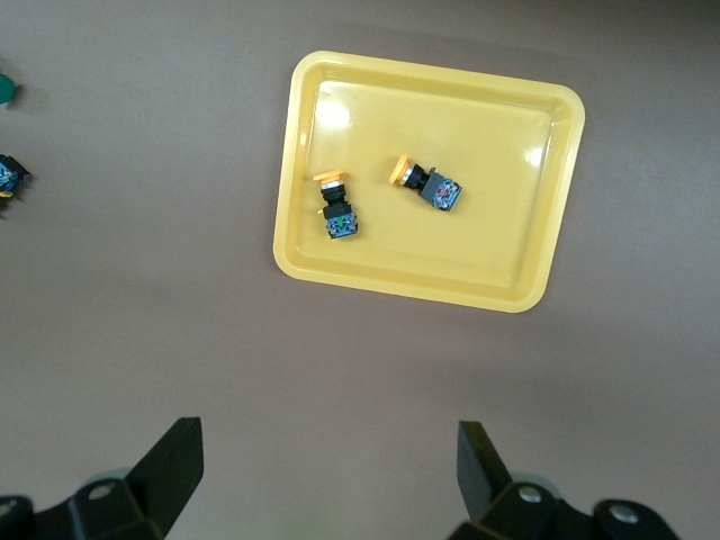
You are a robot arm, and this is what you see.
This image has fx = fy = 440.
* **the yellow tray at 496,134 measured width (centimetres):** 33
